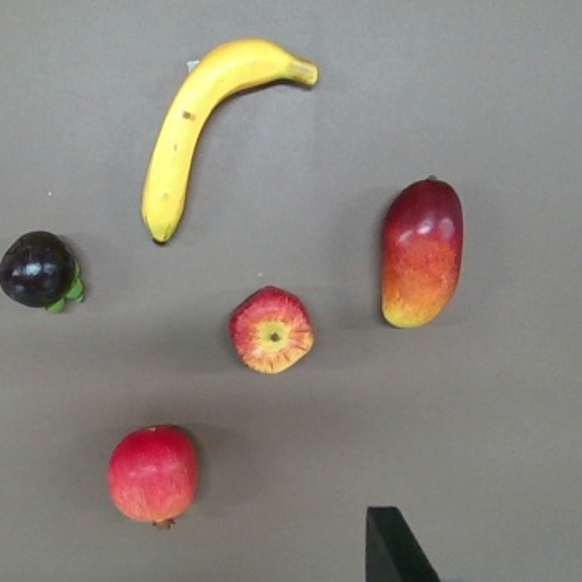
The pomegranate closer than 30 in to the fingertips?
yes

